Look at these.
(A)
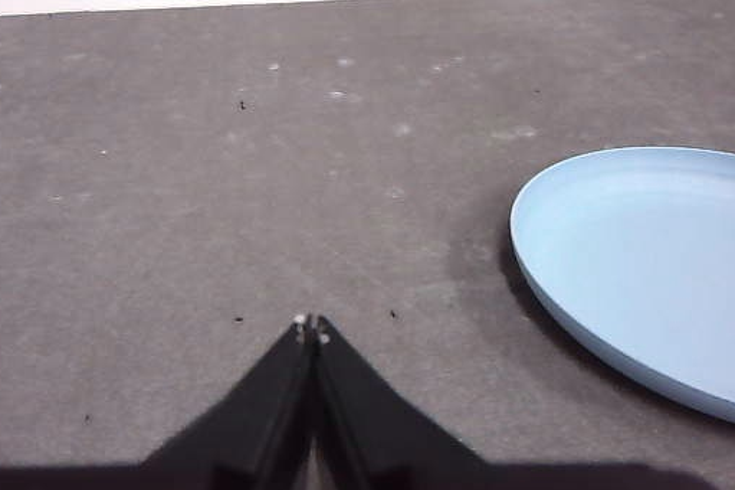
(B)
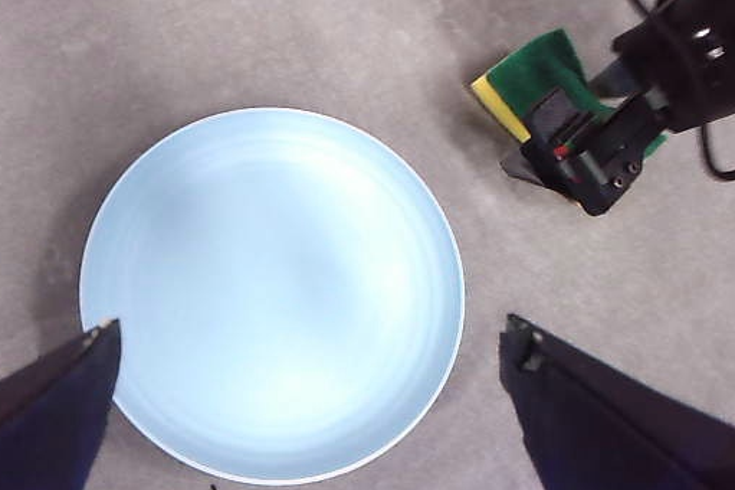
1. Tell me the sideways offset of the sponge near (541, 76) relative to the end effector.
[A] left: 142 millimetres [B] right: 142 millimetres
[B] right: 142 millimetres
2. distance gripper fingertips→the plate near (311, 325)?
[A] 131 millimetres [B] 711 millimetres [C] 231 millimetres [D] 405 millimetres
[C] 231 millimetres
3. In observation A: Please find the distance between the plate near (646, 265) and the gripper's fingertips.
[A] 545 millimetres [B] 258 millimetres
[B] 258 millimetres
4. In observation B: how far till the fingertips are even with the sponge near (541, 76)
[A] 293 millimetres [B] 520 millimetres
[A] 293 millimetres
